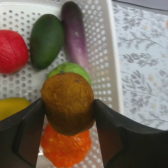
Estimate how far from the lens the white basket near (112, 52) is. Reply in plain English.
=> The white basket near (112, 52) sits about 22.4 cm away.
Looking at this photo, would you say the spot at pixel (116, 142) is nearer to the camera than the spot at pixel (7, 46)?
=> yep
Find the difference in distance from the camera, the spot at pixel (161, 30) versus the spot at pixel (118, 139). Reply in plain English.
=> That's about 31.7 cm.
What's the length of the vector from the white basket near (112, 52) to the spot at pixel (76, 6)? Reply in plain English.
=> Around 11.7 cm, point to point.
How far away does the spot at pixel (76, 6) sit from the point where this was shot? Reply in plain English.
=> 25.6 cm, roughly.
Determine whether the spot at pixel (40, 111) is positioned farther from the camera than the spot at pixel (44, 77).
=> nope
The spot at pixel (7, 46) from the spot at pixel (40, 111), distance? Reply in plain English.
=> It comes to 12.4 cm.
